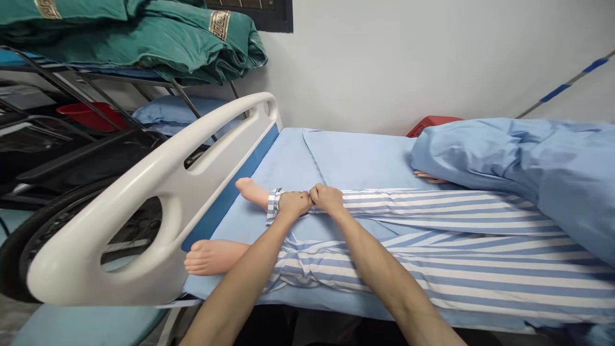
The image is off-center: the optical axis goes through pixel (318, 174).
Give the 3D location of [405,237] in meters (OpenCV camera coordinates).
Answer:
(0.256, 0.249, 0.442)

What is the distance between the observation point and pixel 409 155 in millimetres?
738

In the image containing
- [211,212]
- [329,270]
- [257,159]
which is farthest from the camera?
[257,159]

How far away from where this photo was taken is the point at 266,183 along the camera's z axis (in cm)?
55.2

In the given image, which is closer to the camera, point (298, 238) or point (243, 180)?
point (243, 180)

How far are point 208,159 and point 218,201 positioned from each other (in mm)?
151

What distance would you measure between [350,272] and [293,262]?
118 millimetres

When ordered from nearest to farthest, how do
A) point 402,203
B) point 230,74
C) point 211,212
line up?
point 211,212
point 402,203
point 230,74

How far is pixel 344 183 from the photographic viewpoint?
1.929 ft

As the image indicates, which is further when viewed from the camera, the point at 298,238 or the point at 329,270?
the point at 298,238

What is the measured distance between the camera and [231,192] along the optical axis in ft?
1.509

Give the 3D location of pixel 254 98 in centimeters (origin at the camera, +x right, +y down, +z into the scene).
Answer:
(-22.4, -34.2, 51.8)

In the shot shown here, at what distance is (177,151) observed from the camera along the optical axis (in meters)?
0.283

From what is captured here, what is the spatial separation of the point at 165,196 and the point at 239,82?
3.563 ft

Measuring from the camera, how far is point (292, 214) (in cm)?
36.5

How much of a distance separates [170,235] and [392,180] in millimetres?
697

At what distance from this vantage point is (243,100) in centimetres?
48.0

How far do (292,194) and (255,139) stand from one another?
331 millimetres

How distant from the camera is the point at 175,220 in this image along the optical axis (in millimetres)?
301

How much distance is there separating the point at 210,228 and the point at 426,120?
58.90 inches

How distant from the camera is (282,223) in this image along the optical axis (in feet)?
1.106

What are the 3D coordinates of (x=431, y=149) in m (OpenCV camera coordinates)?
(0.407, -0.116, 0.540)

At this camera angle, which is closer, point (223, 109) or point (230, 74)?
point (223, 109)
